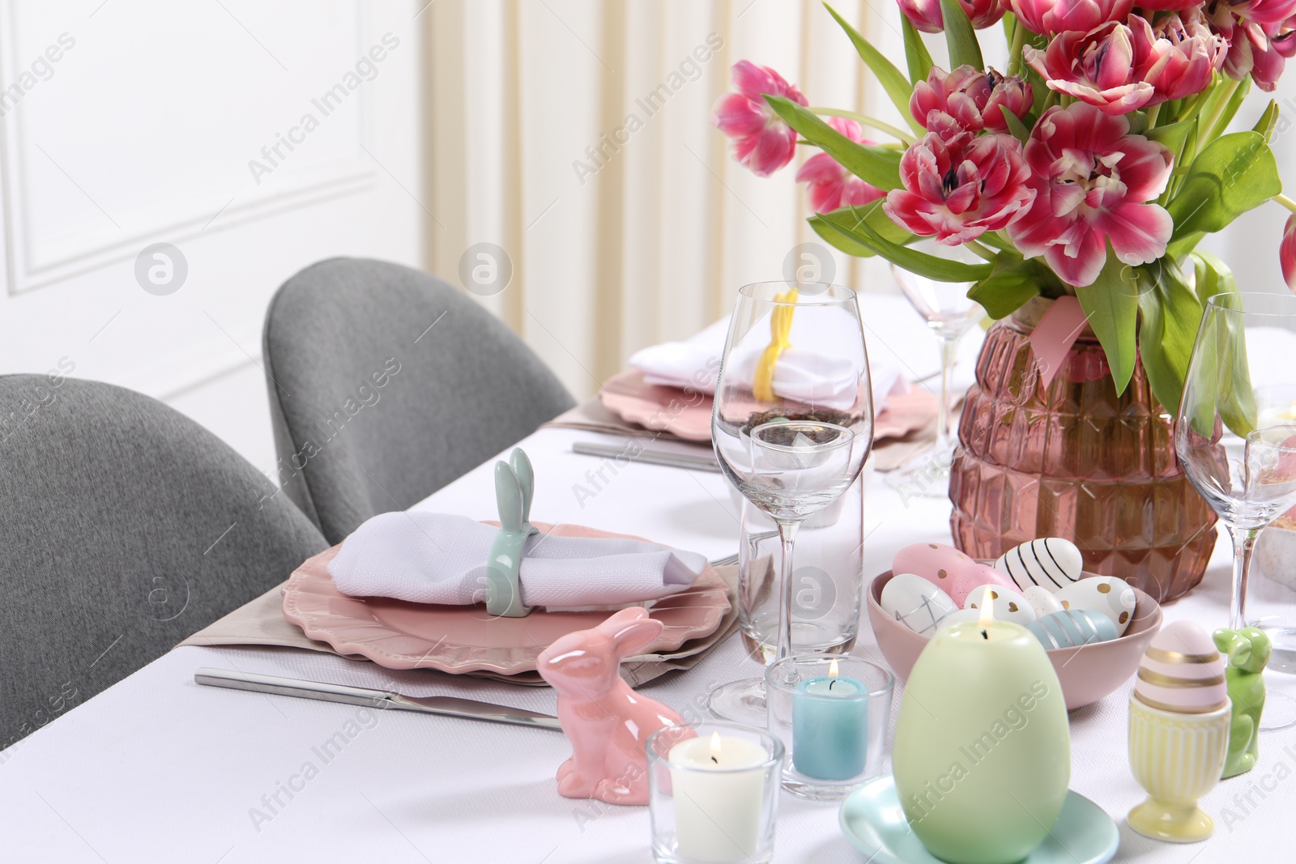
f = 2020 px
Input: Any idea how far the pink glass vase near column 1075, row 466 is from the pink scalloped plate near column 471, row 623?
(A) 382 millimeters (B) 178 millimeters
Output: A
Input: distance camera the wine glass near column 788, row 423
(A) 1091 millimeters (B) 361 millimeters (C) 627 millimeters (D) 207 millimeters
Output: A
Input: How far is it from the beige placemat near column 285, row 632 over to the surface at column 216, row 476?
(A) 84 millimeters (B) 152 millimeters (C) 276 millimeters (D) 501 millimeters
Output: C
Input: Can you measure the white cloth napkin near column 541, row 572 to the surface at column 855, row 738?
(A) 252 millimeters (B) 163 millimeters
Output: A
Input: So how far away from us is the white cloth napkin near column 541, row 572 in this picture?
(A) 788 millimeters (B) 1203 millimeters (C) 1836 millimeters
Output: B
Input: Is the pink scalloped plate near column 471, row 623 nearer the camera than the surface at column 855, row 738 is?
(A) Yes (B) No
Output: B
